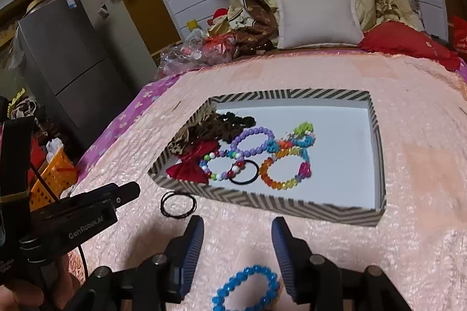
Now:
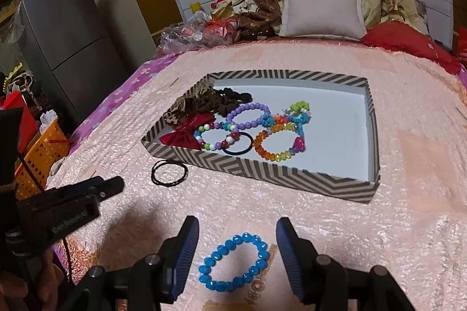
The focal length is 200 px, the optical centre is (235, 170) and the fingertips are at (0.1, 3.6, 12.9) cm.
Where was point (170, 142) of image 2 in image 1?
[177, 174]
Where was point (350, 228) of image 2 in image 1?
[358, 253]
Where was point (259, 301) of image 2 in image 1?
out of view
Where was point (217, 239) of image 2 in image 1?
[228, 271]
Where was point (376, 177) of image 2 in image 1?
[382, 202]
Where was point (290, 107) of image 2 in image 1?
[293, 131]
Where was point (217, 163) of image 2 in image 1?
[225, 196]
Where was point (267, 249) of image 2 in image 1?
[277, 280]
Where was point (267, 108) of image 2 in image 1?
[271, 132]
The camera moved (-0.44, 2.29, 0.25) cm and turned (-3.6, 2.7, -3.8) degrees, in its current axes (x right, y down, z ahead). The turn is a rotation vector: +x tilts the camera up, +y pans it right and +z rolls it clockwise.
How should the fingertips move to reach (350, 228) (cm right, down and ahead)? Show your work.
Match in image 1: (358, 253)
Lens distortion: too large to triangulate
Depth ≈ 16.5 cm
Right of the camera ≈ 11.2 cm
Down from the camera ≈ 5.7 cm
Offset = (right, down, depth) - fingertips = (11.2, 5.7, 16.5) - (0.1, 3.6, 12.9) = (11.1, 2.1, 3.6) cm
Would the fingertips close on that exact spot? no
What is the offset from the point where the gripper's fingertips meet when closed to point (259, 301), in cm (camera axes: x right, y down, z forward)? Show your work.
Match in image 1: out of view, so can't triangulate
Depth ≈ 14.7 cm
Right of the camera ≈ 2.1 cm
Down from the camera ≈ 11.5 cm
Offset = (right, down, depth) - fingertips = (2.1, 11.5, 14.7) - (0.1, 3.6, 12.9) = (2.0, 7.9, 1.8) cm
Would the fingertips close on that exact spot? no
